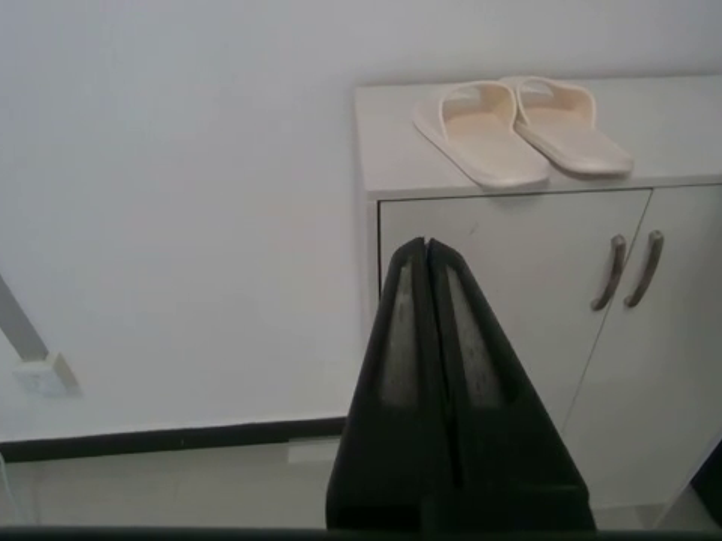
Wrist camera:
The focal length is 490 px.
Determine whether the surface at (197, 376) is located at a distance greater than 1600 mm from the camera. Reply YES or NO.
NO
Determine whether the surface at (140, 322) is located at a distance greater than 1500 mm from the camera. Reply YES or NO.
NO
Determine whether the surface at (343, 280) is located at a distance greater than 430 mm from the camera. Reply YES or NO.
YES
